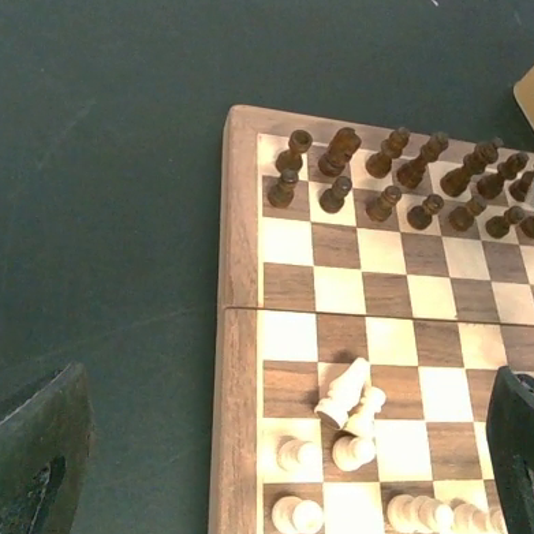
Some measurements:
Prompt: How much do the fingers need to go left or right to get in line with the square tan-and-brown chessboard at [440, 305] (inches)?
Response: 3.5 to the right

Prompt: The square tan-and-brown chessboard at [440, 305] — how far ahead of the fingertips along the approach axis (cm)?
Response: 20.4

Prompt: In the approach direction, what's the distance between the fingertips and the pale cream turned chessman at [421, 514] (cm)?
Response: 9.1

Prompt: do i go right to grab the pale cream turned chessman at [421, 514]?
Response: yep

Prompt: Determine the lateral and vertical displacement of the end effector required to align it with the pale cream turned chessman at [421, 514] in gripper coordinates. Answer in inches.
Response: 2.3 to the right / 6.3 down

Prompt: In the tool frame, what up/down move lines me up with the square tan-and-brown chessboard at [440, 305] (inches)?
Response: 4.8 down

